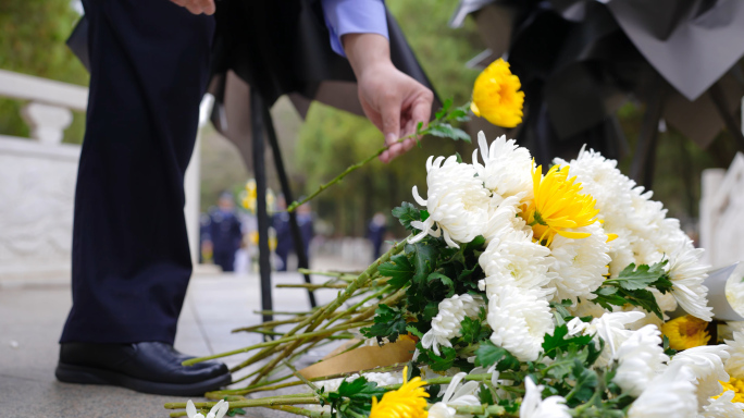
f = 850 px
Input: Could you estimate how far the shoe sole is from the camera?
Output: Around 1.36 m.
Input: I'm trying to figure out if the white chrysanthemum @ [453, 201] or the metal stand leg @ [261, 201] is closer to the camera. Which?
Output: The white chrysanthemum.
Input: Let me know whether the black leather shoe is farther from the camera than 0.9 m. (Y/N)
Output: Y.
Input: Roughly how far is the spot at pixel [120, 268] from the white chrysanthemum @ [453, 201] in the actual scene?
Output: Around 0.66 m.
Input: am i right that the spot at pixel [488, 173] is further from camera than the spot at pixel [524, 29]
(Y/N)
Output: N.
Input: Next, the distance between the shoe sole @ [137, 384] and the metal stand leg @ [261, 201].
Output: Around 0.47 m.
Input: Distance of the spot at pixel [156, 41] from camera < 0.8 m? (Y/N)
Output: N.
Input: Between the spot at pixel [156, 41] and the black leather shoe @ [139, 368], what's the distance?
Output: Around 0.54 m.
